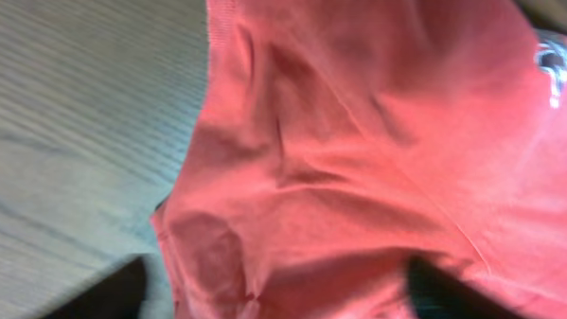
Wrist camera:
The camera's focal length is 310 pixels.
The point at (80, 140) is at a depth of 7.8 in.
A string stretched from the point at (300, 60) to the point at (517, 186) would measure 6.1 in.
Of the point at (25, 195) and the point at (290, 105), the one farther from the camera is the point at (25, 195).
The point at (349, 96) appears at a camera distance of 7.1 in.
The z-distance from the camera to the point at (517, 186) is 7.5 in.
